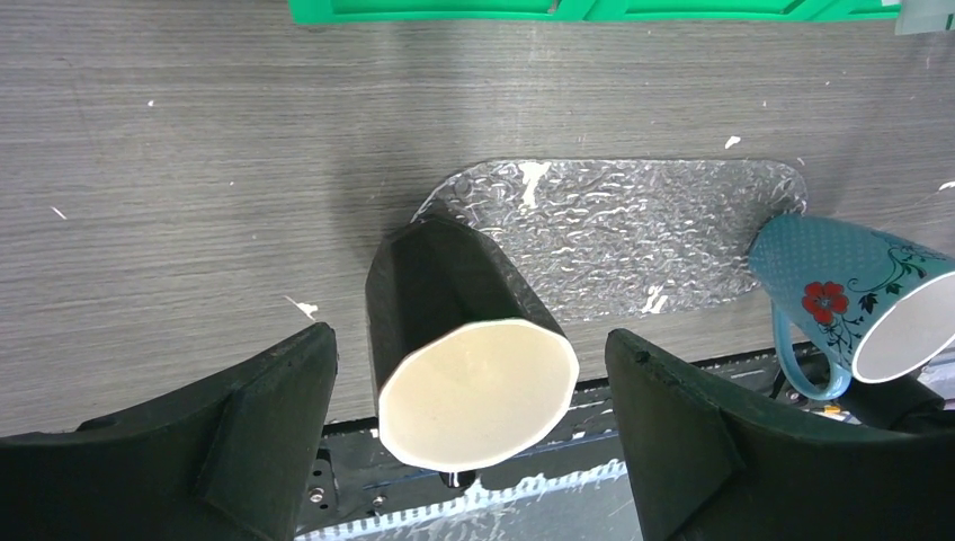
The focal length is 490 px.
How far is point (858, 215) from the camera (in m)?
0.38
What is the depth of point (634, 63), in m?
0.26
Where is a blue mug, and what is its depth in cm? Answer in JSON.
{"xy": [857, 284], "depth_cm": 27.2}
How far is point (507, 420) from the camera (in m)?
0.21
